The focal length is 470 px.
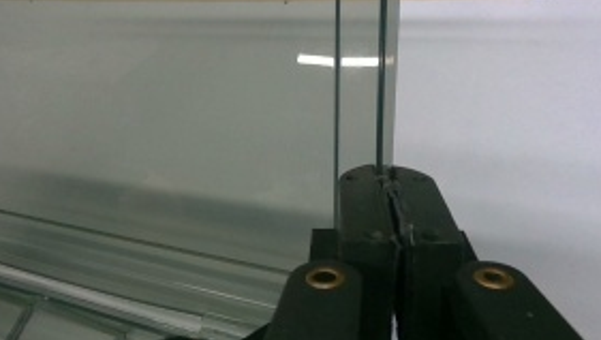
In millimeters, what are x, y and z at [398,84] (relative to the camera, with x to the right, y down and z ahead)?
(44, -38, 202)

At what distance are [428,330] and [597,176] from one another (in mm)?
116

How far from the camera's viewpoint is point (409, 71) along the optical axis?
0.669 ft

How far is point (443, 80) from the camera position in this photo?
0.20m

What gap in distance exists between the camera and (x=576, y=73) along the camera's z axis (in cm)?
17.7

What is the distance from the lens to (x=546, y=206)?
15.3cm

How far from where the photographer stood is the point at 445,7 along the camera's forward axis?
21.7 centimetres

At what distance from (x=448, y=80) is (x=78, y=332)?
0.588 feet

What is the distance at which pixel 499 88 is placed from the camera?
18.5cm

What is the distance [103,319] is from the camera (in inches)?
7.20

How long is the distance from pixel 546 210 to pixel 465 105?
55 millimetres

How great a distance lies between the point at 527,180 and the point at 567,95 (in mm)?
42

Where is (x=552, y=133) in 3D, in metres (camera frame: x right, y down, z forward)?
(0.095, -0.014, 0.167)

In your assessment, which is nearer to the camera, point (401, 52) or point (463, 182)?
point (463, 182)

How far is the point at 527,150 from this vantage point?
166 mm

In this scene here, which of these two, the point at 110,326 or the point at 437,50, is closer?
the point at 110,326

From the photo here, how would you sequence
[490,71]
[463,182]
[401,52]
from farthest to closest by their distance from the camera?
[401,52] → [490,71] → [463,182]

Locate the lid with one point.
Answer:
(159, 135)
